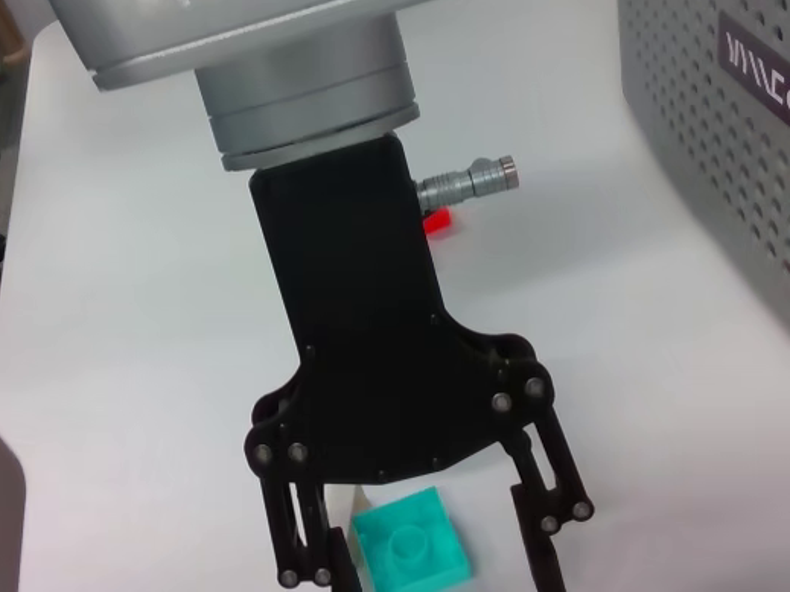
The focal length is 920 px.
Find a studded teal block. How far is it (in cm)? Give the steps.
Location: (413, 550)
Edge pixels: (367, 564), (454, 532)
Size in the image = sqrt((454 - 367)^2 + (564 - 532)^2) = 93 px
Actual size ≈ 3.1 cm
Distance = focal length * actual size / size in the image = 920 * 3.1 / 93 = 30.7 cm
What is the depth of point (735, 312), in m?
0.355
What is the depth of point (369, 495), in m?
0.333
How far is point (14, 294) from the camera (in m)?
0.481
